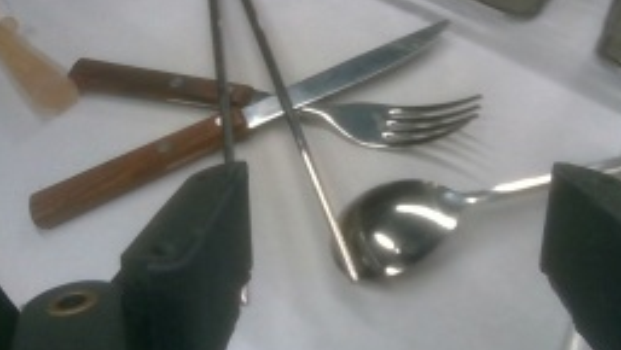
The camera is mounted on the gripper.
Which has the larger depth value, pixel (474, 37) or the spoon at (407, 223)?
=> pixel (474, 37)
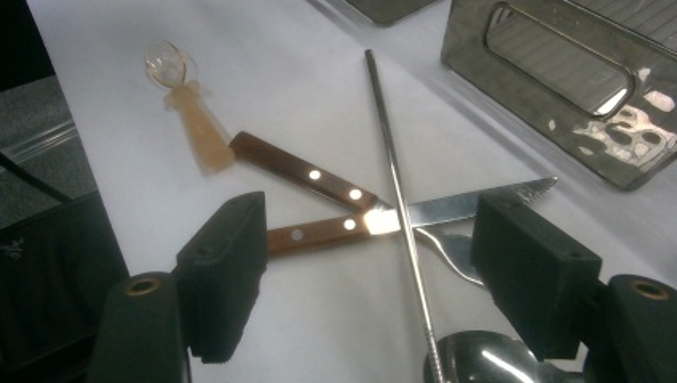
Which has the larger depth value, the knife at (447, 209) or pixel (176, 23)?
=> pixel (176, 23)
